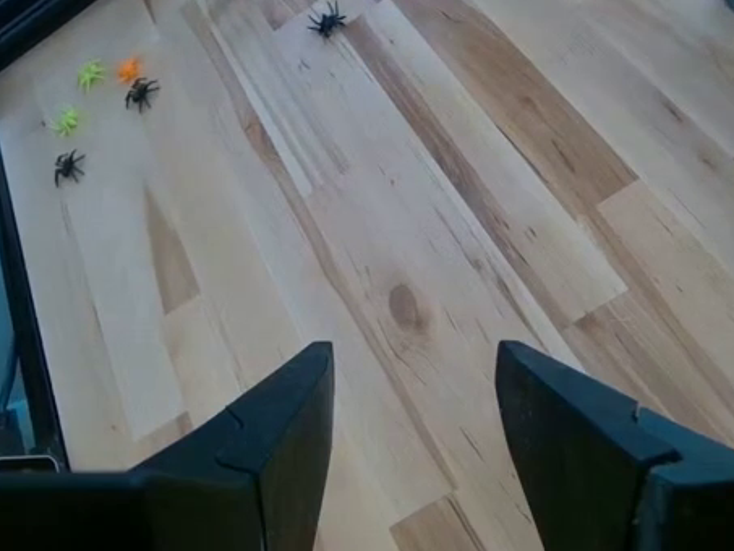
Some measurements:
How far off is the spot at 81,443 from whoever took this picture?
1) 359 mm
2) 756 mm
1
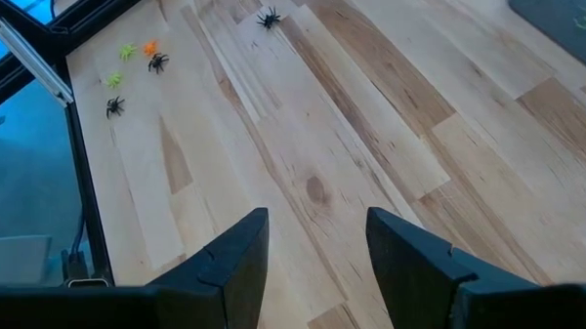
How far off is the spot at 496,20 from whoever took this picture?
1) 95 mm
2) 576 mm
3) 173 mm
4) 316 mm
4
